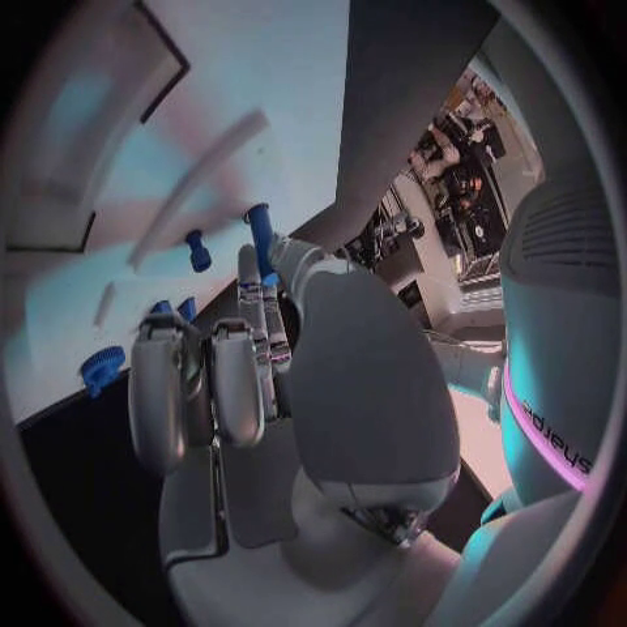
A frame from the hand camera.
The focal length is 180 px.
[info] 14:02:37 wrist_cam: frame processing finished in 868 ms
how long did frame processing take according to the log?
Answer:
it took 868 ms.
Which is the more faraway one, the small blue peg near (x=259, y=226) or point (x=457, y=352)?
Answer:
point (x=457, y=352)
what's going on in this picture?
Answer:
a grey robot hand is reaching over a pale surface with some blue plastic parts on it, with a cluttered room in the background.
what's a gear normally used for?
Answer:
it passes turning motion from one part of a machine to another.
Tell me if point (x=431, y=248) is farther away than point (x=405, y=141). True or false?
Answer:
true
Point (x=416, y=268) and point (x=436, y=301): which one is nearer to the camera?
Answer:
point (x=416, y=268)
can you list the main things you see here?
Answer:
robot hand, blue plastic parts, pale tabletop, robot arm, cluttered background
